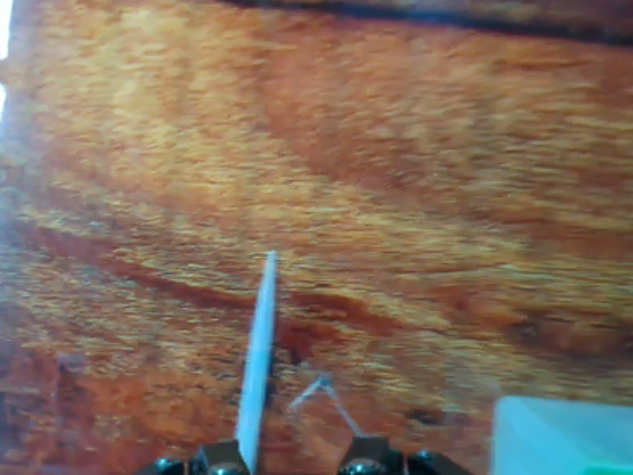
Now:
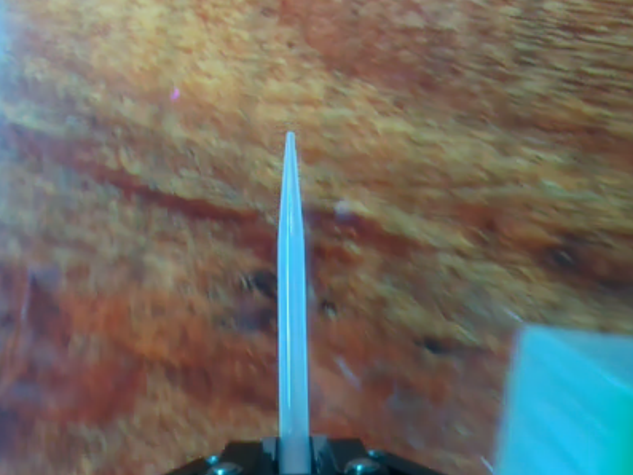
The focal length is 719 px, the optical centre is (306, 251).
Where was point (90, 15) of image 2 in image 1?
[108, 134]
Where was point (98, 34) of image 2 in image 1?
[116, 149]
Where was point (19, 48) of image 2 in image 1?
[48, 163]
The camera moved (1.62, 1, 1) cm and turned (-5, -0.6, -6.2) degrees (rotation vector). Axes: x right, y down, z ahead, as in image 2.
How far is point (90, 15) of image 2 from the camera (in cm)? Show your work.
Same point in image 1: (108, 134)
Lens distortion: small
Without the rotation = (108, 134) rotated by (5, 0.6, 6.2) degrees = (130, 48)
Shift in x = 130 - 90 = 40 px
Pixels from centre = 130 - 306 = -176 px
Depth = (focal length · move right - pixels from centre · move ahead) / shift = (719 · 1.62 - (-176) · 1) / 40 = (1164.78 - (-176)) / 40 = 1340.78 / 40 = 33.5 cm
